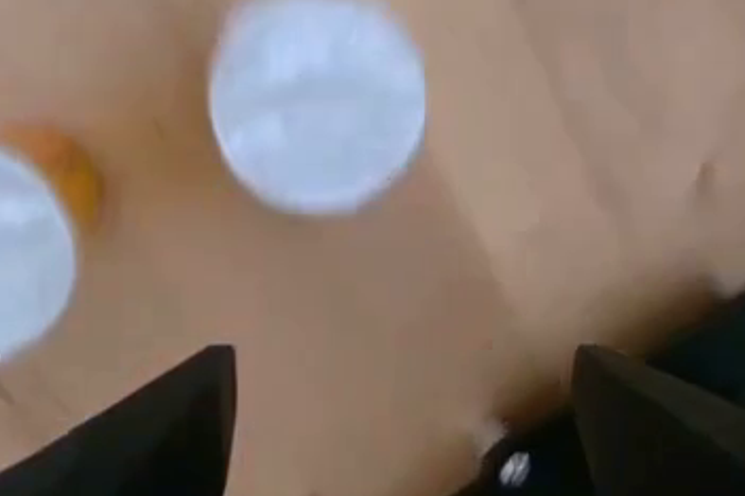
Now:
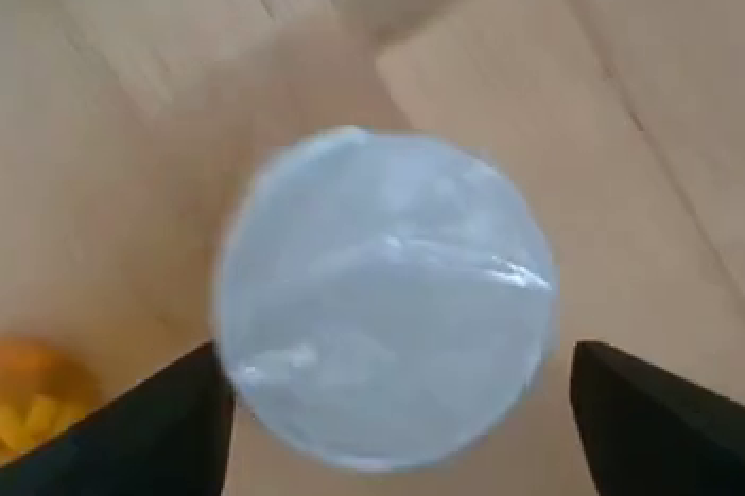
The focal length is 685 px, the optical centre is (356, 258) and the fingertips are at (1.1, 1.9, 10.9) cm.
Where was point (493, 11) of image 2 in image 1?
out of view
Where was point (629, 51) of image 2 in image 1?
out of view
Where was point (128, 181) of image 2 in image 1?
[130, 10]
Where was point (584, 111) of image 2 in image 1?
out of view
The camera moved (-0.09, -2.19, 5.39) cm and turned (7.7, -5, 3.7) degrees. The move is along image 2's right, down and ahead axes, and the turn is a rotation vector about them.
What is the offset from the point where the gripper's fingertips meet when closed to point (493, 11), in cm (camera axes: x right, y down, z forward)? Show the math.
Match in image 1: out of view, so can't triangulate
Estimated depth ≈ 15.0 cm
Right of the camera = (x − centre x) × depth ÷ focal length = (493 − 356) × 15.0 ÷ 685 = 3.0 cm
Down from the camera = (y − centre y) × depth ÷ focal length = (11 − 258) × 15.0 ÷ 685 = -5.4 cm
Offset = (right, down, depth) − fingertips = (3.0, -5.4, 15.0) − (1.1, 1.9, 10.9) = (1.9, -7.3, 4.1) cm
Is that point where the fingertips would close? no
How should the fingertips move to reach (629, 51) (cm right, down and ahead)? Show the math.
Match in image 1: out of view, so can't triangulate
Estimated depth ≈ 15.5 cm
Right of the camera = (x − centre x) × depth ÷ focal length = (629 − 356) × 15.5 ÷ 685 = 6.2 cm
Down from the camera = (y − centre y) × depth ÷ focal length = (51 − 258) × 15.5 ÷ 685 = -4.7 cm
Offset = (right, down, depth) − fingertips = (6.2, -4.7, 15.5) − (1.1, 1.9, 10.9) = (5.1, -6.6, 4.6) cm
Is that point where the fingertips would close? no
